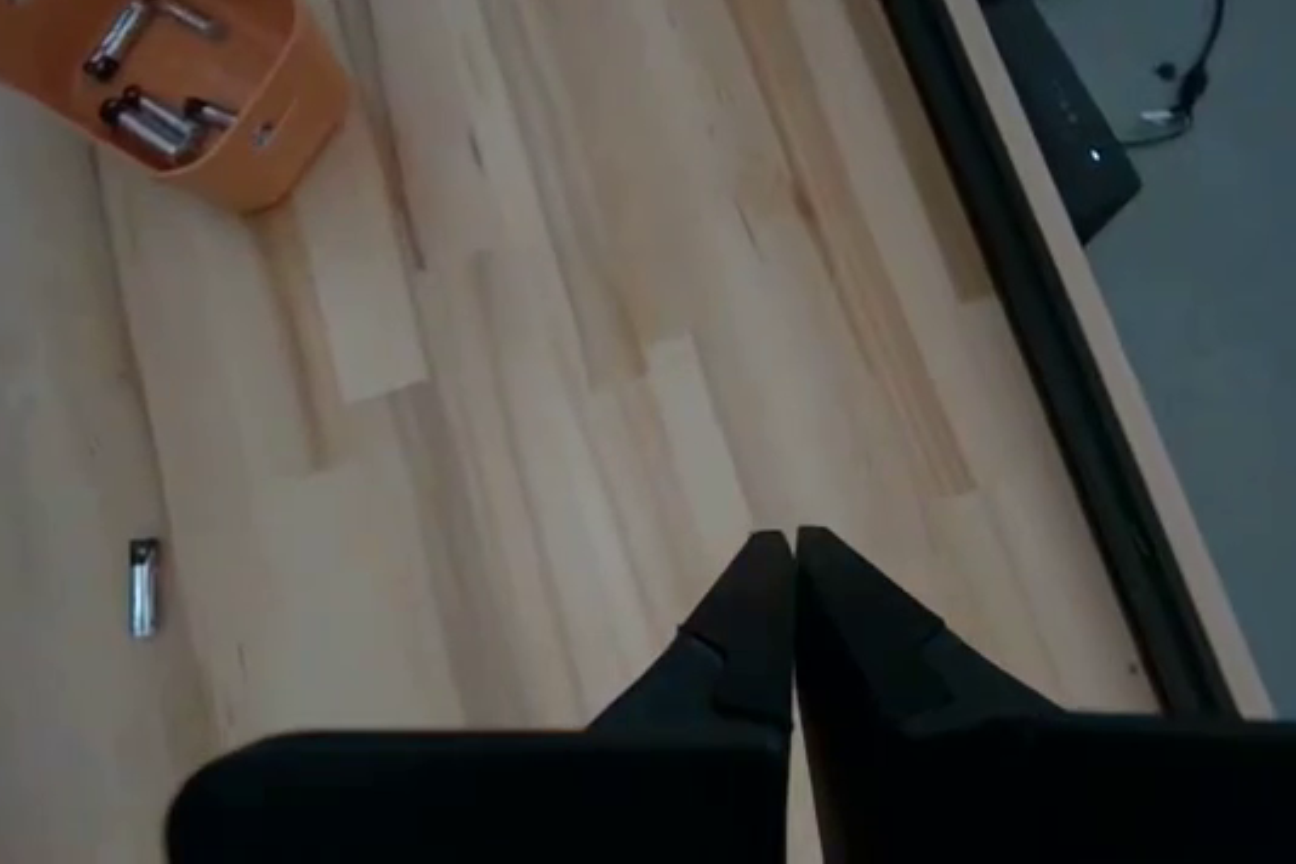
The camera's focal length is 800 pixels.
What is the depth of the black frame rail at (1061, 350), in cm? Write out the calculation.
Actual size ≈ 2.4 cm
Edge pixels: (1027, 365), (1085, 341)
Size in pixels = √((1085 - 1027)² + (365 - 341)²) = 63 px
Depth = focal length × actual size / size in pixels = 800 × 2.4 / 63 = 30.5 cm
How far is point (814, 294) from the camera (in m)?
0.351
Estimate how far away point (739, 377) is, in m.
0.349
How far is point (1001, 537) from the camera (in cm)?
33.0
